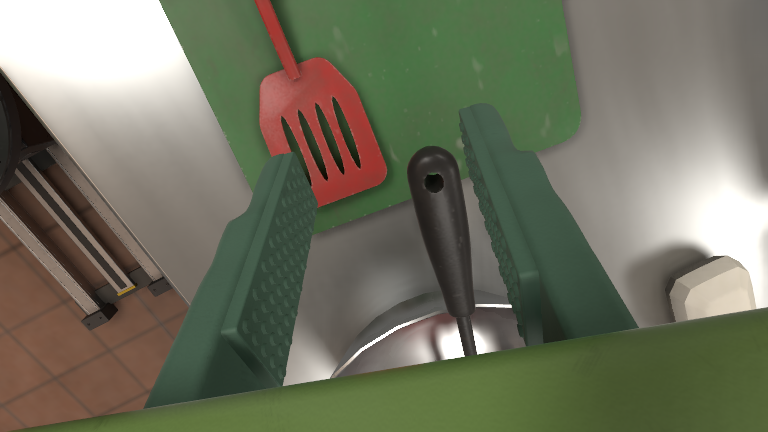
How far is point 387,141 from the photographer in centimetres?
31.6

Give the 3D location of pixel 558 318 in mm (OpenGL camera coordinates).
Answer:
(26, -15, -63)

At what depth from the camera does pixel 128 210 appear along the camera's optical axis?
1.059ft

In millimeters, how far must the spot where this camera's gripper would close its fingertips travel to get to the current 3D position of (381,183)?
182

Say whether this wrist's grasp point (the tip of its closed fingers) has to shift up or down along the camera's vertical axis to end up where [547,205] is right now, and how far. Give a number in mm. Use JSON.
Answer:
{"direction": "down", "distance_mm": 22}

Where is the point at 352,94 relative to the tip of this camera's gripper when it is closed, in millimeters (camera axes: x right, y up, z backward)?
(-22, 62, -153)

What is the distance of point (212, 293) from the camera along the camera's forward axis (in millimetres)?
88

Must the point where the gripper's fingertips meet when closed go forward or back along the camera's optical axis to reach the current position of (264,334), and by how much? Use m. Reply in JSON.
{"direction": "back", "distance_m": 0.055}

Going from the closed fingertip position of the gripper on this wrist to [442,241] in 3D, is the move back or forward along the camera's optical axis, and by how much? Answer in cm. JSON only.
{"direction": "forward", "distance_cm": 7.0}

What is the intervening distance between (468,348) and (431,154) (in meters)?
0.159

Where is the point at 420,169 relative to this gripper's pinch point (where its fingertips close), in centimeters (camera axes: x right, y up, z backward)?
(1.7, -0.3, -4.3)

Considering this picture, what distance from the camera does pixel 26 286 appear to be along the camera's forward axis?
1.234 m

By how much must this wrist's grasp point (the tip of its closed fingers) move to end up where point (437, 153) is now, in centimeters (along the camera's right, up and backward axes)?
(2.4, 0.4, -4.1)

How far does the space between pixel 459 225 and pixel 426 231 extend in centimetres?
1.7

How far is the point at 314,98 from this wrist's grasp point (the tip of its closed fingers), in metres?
0.170

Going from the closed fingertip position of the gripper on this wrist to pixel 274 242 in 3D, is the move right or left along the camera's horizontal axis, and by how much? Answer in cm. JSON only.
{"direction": "left", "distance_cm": 2.7}

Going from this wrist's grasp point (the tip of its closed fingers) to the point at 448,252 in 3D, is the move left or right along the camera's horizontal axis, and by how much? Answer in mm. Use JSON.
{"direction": "right", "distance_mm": 34}

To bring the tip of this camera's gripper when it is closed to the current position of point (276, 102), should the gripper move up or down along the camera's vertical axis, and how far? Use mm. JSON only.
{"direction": "up", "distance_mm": 56}

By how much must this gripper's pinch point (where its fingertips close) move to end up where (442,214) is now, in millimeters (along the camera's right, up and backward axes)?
(29, -23, -58)
